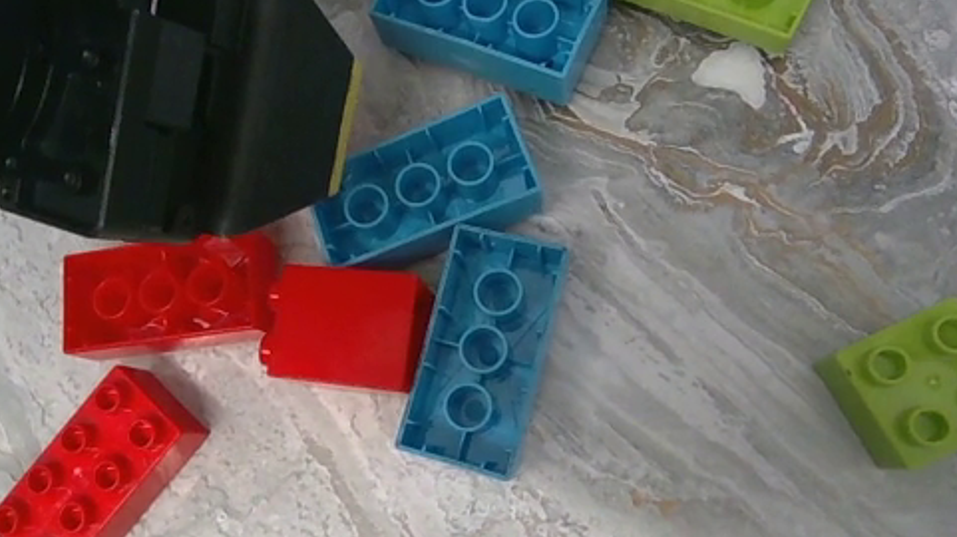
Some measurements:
In a mirrored, selfie-style preview of this shot, which way from the small yellow-green square brick @ 924,388 is the small blue brick @ 468,412: right or left?
Answer: Right.
If you cut out the small blue brick @ 468,412 and the small yellow-green square brick @ 924,388 and pasted them in a row reversing their left-to-right order, which would be leftmost, the small blue brick @ 468,412 or the small yellow-green square brick @ 924,388?
Answer: The small yellow-green square brick.
